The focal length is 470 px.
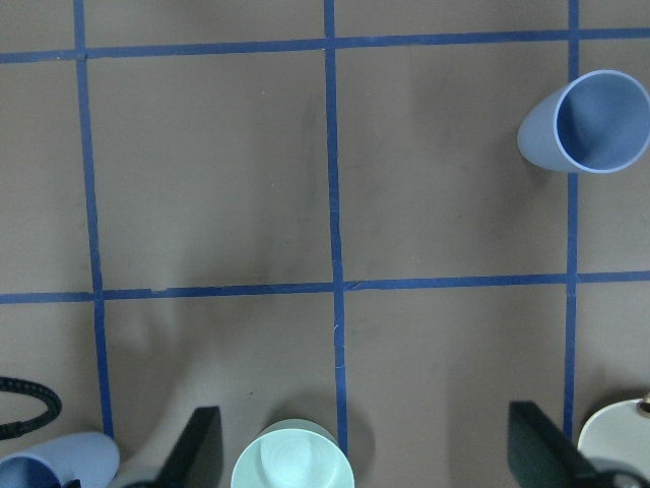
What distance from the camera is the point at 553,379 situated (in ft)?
1.606

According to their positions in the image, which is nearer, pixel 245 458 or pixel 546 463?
pixel 546 463

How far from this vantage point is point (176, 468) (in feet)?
0.364

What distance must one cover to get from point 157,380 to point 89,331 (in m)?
0.086

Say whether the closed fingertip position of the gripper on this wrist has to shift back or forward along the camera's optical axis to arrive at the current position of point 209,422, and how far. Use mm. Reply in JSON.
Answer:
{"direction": "back", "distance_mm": 28}

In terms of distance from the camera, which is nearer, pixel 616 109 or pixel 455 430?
pixel 616 109

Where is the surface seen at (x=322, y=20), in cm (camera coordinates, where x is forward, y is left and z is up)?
(45.3, 0.4, 21.4)

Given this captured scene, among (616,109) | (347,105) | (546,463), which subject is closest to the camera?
(546,463)

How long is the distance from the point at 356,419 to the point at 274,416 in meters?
0.086

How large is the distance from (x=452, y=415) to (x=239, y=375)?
226mm

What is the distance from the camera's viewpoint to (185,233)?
0.475 metres

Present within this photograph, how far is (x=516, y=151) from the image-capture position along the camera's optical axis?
0.466m

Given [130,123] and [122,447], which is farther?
[122,447]

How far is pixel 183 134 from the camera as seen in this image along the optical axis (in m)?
0.465

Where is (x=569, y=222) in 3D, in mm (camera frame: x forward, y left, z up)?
(473, -243, 22)

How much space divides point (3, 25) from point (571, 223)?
0.591m

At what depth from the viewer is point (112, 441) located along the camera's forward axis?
487 millimetres

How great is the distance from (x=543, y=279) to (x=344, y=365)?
22.1 centimetres

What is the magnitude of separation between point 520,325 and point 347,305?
178mm

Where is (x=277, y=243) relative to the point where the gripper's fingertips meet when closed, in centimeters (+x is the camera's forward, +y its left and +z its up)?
(31.6, 6.1, 5.8)

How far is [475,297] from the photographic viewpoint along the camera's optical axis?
48.1 centimetres

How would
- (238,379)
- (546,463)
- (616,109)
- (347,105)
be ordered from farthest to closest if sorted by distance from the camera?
1. (238,379)
2. (347,105)
3. (616,109)
4. (546,463)

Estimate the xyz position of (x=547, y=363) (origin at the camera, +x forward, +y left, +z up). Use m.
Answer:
(0.488, -0.228, -0.123)

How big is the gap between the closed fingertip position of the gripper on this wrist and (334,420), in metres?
0.358

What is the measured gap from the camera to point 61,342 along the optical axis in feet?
1.599

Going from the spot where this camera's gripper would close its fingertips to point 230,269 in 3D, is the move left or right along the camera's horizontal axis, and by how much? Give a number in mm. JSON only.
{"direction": "left", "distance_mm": 110}

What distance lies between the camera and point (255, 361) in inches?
19.25
